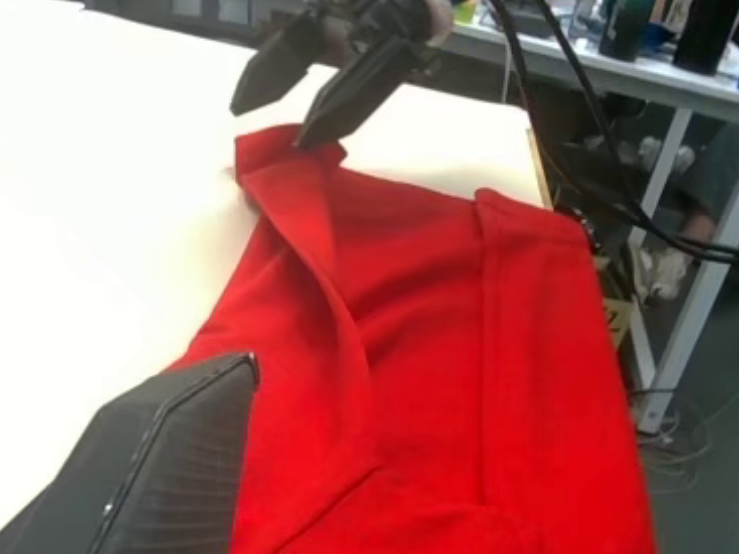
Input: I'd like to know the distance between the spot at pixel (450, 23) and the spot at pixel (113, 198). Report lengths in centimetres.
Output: roughly 19.5cm
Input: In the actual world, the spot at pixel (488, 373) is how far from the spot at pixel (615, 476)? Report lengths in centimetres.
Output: roughly 6.3cm
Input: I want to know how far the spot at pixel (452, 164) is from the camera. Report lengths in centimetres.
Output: roughly 54.1cm
